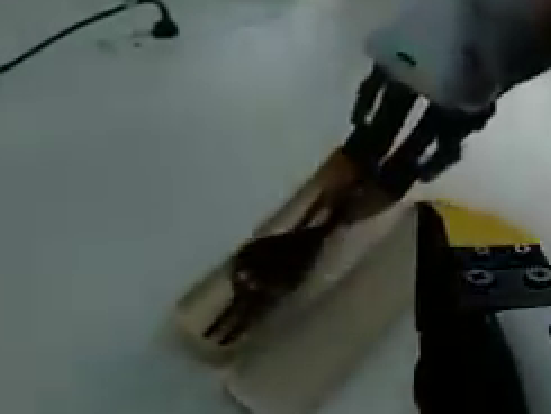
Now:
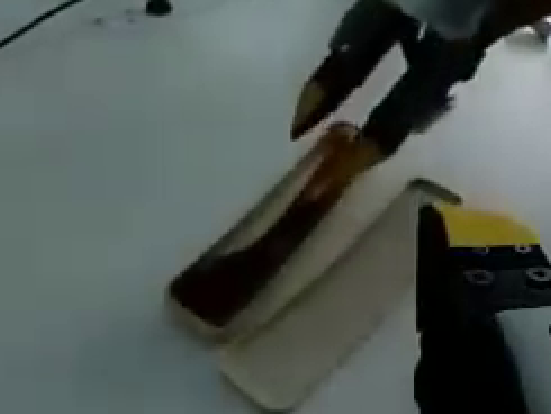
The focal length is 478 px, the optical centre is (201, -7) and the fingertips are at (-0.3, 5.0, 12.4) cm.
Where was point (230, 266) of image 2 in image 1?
[234, 289]
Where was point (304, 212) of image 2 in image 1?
[307, 237]
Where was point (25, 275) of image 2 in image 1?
[29, 293]
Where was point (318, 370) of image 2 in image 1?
[321, 387]
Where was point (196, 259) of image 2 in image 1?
[200, 282]
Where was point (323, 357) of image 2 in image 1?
[326, 375]
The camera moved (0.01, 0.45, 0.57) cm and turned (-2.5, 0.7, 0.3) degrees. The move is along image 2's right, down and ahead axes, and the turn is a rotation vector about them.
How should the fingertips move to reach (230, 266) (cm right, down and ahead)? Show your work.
In image 1: (234, 289)
Lens distortion: too large to triangulate
Depth by eye ≈ 28.0 cm
Right of the camera ≈ 1.9 cm
Down from the camera ≈ 18.1 cm
From the fingertips = (right, down, depth) - fingertips = (1.9, 18.1, 28.0) - (-0.3, 5.0, 12.4) = (2.2, 13.1, 15.6) cm
Between the fingers? no
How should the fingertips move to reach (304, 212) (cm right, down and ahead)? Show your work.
In image 1: (307, 237)
Lens distortion: too large to triangulate
Depth by eye ≈ 32.7 cm
Right of the camera ≈ 7.8 cm
Down from the camera ≈ 16.5 cm
From the fingertips = (right, down, depth) - fingertips = (7.8, 16.5, 32.7) - (-0.3, 5.0, 12.4) = (8.1, 11.5, 20.3) cm
Between the fingers? no
